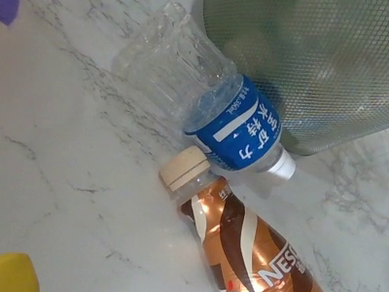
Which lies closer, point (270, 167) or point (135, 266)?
point (135, 266)

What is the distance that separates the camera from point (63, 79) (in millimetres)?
243

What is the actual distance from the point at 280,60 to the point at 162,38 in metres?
0.103

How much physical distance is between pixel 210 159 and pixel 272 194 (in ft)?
0.312

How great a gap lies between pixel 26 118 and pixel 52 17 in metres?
0.078

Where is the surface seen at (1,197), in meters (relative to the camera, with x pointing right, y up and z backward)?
(-0.095, -0.025, -0.193)

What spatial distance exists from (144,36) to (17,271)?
177mm

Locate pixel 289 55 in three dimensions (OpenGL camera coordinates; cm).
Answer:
(7.3, 6.9, -29.0)

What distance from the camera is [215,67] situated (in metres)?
0.257

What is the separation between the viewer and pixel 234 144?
268 mm

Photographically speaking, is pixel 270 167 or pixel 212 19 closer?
pixel 270 167

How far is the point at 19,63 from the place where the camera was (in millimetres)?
226

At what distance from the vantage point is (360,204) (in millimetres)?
487

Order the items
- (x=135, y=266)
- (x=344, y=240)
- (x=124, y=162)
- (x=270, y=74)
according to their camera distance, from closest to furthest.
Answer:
(x=135, y=266) → (x=124, y=162) → (x=270, y=74) → (x=344, y=240)

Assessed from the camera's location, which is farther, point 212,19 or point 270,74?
point 212,19

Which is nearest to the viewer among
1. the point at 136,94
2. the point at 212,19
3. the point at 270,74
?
the point at 136,94

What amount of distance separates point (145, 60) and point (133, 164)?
70 millimetres

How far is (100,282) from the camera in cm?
21.0

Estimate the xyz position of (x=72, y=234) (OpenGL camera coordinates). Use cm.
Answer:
(-6.6, -4.8, -21.0)

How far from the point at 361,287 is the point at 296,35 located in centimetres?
29.5

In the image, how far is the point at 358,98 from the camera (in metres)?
0.290

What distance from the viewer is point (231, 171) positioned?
12.74 inches

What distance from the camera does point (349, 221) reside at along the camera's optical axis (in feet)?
1.470
